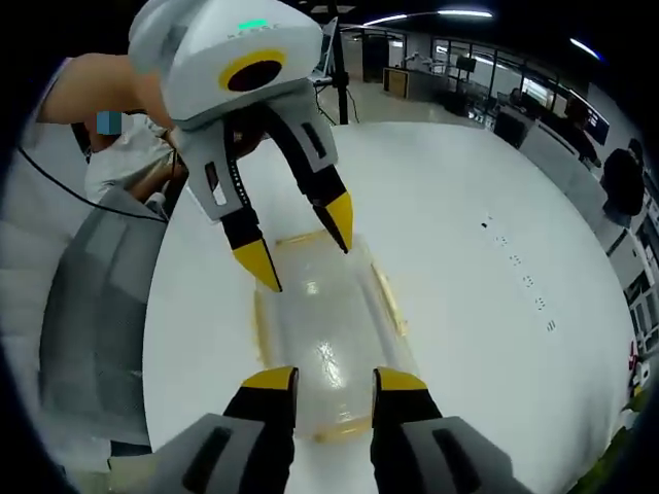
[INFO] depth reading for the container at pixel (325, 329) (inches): 9.2
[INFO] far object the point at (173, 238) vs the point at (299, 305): point at (173, 238)
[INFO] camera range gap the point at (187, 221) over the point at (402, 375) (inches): 10.8
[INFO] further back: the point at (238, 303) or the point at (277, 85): point at (238, 303)
